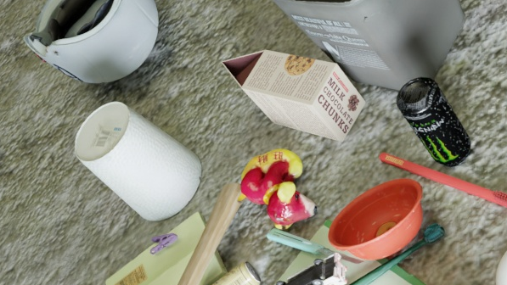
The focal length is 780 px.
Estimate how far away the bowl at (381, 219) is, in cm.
95.1
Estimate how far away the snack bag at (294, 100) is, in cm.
114.0
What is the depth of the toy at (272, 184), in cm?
108.2
